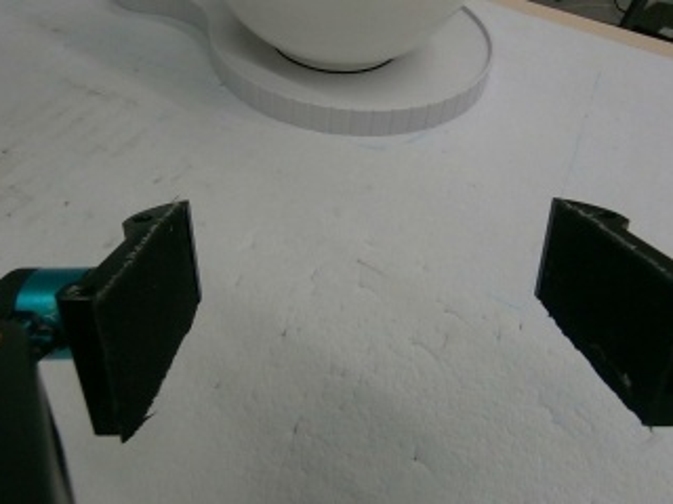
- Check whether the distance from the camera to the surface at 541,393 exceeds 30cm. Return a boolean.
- false
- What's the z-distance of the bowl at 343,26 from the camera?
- 19.8cm
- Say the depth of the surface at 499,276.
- 18.2cm
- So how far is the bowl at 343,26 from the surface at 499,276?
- 12.5cm
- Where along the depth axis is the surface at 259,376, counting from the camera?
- 14.9cm
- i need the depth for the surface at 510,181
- 21.7cm
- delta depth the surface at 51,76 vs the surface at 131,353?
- 16.6cm
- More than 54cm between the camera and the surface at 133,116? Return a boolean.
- false
